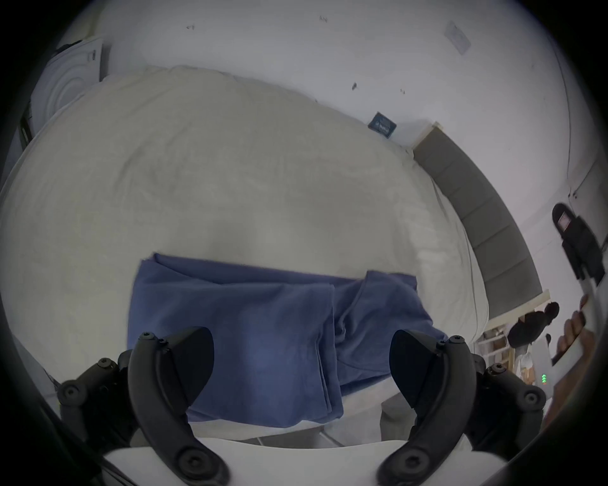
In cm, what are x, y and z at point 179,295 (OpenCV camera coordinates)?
(-14.6, 6.0, 17.3)

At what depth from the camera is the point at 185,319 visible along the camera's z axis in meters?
0.163

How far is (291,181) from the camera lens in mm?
359

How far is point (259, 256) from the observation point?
0.253 metres

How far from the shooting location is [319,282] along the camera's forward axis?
0.885ft

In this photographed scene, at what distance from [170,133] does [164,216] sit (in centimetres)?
23.6

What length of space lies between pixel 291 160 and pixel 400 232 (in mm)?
339

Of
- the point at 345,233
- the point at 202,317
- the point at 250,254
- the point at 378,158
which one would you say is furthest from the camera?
the point at 378,158

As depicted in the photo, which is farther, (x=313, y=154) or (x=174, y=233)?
(x=313, y=154)

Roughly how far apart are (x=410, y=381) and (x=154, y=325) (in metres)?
0.235

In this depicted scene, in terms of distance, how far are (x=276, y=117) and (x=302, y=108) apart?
23.9 centimetres

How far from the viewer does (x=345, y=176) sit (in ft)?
1.512

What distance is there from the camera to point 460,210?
2.034 ft

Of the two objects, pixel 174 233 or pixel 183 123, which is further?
pixel 183 123

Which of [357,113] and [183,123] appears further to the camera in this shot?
[357,113]

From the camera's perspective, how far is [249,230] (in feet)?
0.873

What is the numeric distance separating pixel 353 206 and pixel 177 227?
36.4 cm

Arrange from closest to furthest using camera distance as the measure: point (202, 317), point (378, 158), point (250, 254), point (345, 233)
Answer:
point (202, 317), point (250, 254), point (345, 233), point (378, 158)

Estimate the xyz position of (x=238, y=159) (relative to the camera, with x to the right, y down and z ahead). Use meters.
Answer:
(-0.133, -0.171, 0.324)

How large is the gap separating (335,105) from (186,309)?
1.084 metres

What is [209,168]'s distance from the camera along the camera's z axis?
28.3 centimetres

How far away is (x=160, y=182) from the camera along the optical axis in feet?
0.740

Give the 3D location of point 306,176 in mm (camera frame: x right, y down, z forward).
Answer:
(5, -152, 387)
